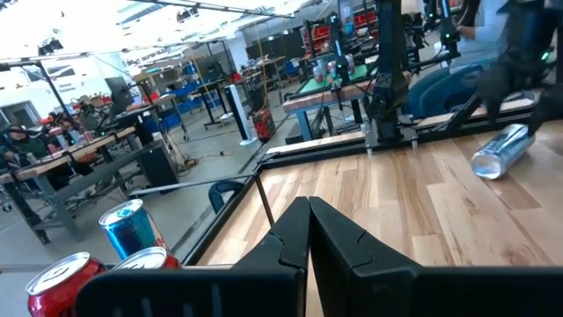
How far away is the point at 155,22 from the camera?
4791 mm

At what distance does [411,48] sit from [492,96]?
162.4cm

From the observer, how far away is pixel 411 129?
2.353 ft

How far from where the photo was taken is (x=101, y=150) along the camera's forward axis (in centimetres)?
352.1

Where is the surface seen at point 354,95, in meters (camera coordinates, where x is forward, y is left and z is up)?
(1.709, -0.429, 0.394)

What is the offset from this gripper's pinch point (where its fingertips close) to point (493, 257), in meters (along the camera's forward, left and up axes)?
(0.237, -0.248, -0.099)

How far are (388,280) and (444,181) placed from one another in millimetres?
556

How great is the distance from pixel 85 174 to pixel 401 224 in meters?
3.978

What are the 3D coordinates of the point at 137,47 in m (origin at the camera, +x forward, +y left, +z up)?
(4.800, 2.474, 1.920)

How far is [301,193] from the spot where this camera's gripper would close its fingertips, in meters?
0.546

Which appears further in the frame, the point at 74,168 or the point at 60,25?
the point at 60,25

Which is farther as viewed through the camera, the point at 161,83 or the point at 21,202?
the point at 161,83

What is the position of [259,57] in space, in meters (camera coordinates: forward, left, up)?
(5.095, 0.421, 1.851)

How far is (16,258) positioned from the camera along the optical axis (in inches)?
117.73

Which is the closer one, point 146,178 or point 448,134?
point 448,134

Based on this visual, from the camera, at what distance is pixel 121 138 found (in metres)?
3.491

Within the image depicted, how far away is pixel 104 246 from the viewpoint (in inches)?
104.10

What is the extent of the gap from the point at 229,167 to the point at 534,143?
327.4 cm

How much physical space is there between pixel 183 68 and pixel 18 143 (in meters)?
2.690

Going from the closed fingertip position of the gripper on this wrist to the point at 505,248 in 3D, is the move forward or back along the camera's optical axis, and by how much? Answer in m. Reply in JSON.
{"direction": "forward", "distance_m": 0.244}

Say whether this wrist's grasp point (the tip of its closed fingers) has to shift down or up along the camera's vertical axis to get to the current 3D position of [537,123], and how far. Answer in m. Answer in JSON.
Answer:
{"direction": "up", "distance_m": 0.082}

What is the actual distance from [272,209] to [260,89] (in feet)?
14.370

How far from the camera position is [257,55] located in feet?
16.719

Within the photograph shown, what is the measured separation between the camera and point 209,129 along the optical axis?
5.674 metres

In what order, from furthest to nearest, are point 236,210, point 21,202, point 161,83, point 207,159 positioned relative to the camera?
point 161,83, point 207,159, point 21,202, point 236,210

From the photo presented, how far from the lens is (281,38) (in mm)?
4972

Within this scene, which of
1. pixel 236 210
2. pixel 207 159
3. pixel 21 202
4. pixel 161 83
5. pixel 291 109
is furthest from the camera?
pixel 161 83
